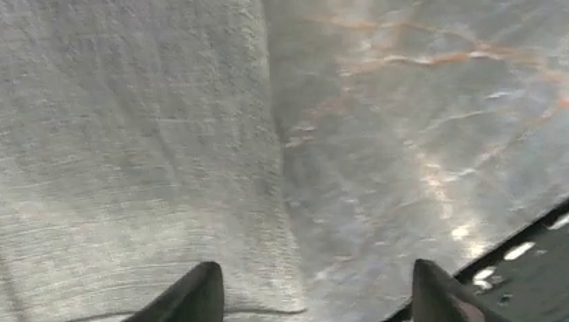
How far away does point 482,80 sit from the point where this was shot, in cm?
18.3cm or so.
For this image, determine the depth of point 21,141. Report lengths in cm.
I'd estimate 15.5cm.
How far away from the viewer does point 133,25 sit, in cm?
Somewhere near 14.9cm.
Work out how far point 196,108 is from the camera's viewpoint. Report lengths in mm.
It's about 164mm away.
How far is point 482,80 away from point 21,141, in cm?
13.3cm
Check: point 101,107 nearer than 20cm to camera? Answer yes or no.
Yes.
